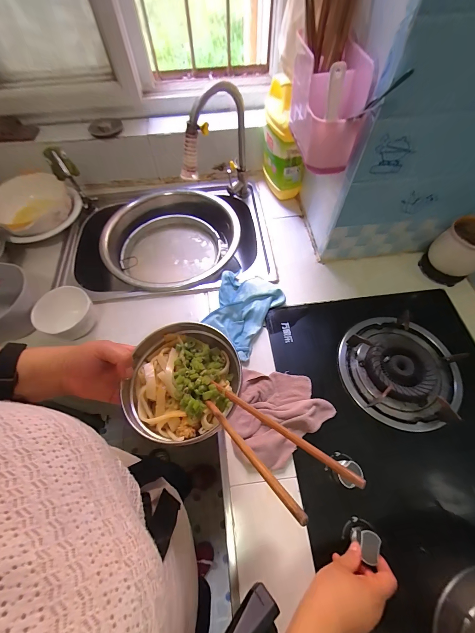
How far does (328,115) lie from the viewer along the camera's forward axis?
377 mm

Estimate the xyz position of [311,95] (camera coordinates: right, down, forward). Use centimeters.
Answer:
(11.4, -34.1, 41.1)

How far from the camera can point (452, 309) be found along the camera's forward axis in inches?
21.46

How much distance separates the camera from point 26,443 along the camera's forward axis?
0.617 ft

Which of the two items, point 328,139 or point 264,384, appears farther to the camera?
point 264,384

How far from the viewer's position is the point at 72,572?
0.15 m

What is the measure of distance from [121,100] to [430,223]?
74.2 cm

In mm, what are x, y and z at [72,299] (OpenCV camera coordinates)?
(-336, -35, 541)

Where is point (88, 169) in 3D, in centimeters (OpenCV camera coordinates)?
(-40.3, -39.6, 72.1)

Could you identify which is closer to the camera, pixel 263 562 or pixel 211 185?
pixel 263 562

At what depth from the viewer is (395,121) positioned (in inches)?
14.80

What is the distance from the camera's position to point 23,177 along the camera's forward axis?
62.6 cm

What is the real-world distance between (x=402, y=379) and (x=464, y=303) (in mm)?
236

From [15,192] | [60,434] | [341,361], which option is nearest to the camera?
[60,434]

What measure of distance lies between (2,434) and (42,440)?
0.079 ft

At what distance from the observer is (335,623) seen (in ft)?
0.90

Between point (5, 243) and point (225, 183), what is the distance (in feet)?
1.81

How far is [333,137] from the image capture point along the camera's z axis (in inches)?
15.71

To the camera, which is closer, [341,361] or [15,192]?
[341,361]

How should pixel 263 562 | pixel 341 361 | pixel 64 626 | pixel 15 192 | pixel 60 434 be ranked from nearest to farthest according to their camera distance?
pixel 64 626, pixel 60 434, pixel 263 562, pixel 341 361, pixel 15 192

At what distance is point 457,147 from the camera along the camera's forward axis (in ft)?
1.35

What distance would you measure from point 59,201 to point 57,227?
3.62 inches

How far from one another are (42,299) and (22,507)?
0.46m
